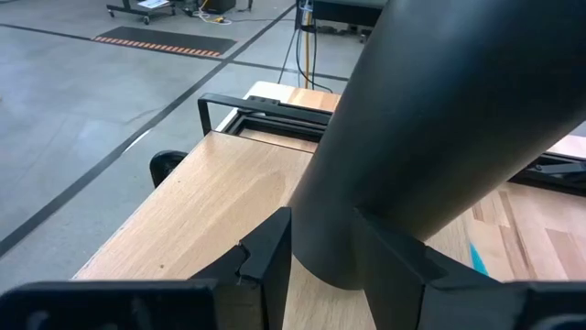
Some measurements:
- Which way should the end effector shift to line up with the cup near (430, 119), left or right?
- Right
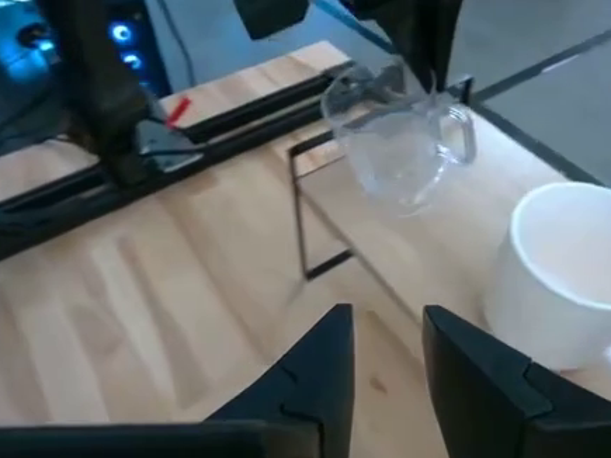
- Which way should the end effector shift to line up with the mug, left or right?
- Right
